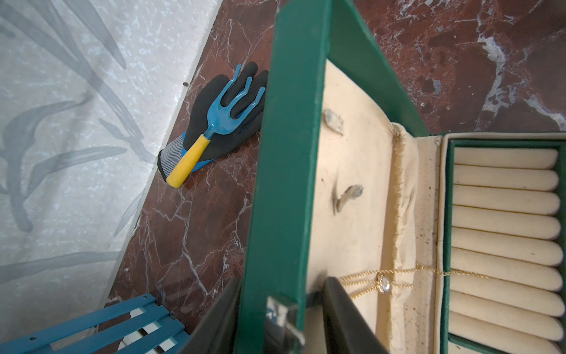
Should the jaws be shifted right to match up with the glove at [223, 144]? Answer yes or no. No.
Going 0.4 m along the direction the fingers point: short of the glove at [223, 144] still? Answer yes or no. No.
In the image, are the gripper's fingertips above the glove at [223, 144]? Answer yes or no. No.
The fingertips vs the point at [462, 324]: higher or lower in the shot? Higher.
